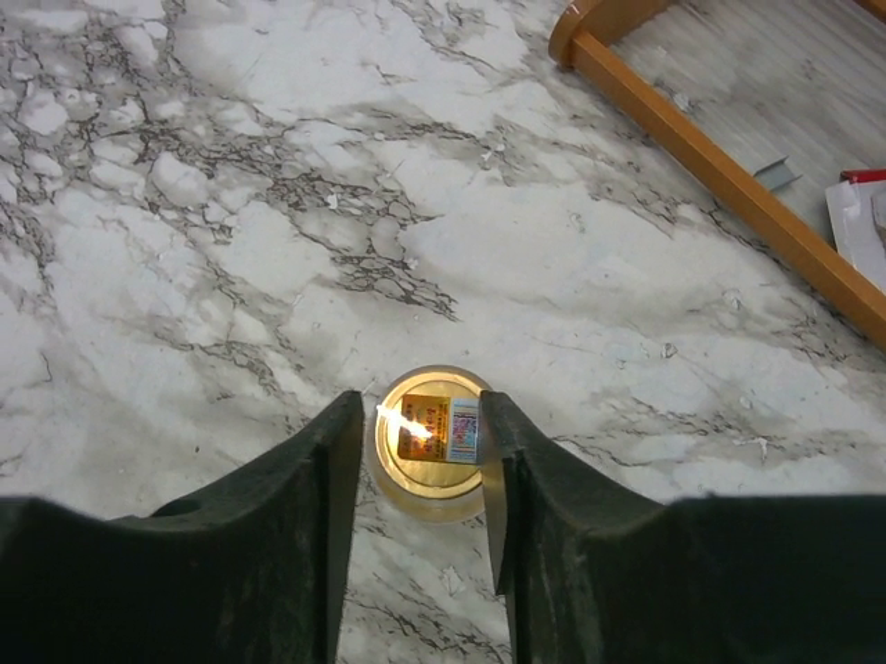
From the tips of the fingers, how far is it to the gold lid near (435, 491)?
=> 0.027 m from the fingertips.
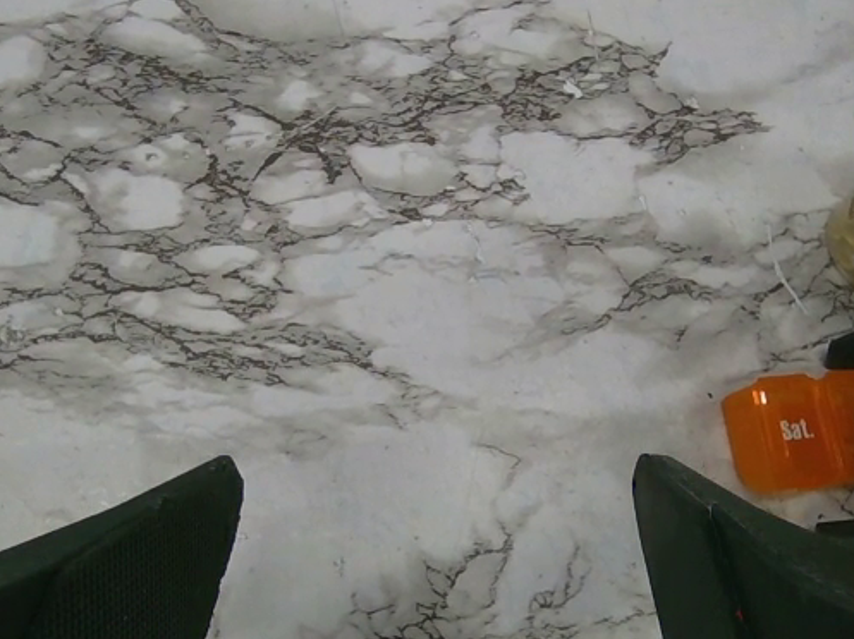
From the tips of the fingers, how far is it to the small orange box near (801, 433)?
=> 0.145 m from the fingertips.
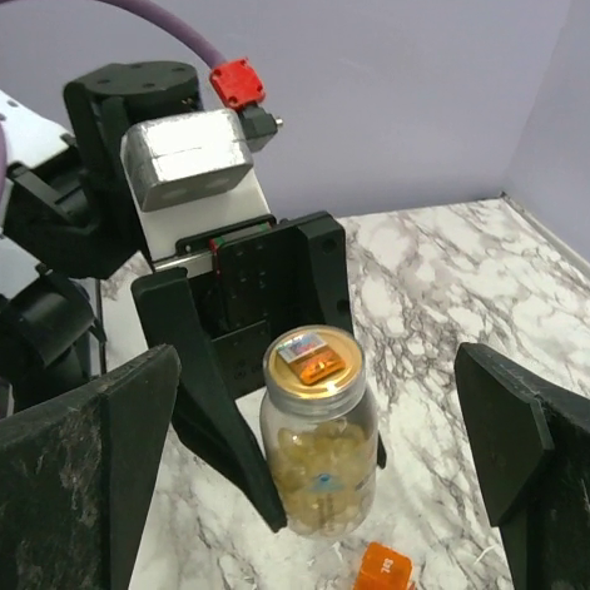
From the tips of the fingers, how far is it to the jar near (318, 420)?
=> 0.045 m from the fingertips.
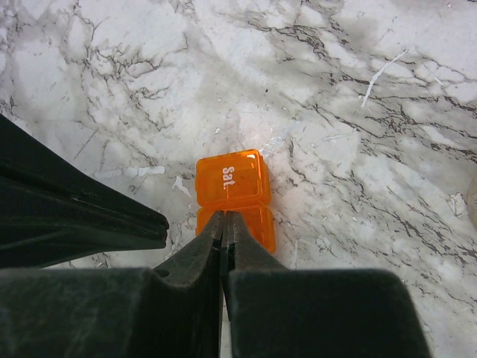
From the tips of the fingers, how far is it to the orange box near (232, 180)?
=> 0.020 m from the fingertips.
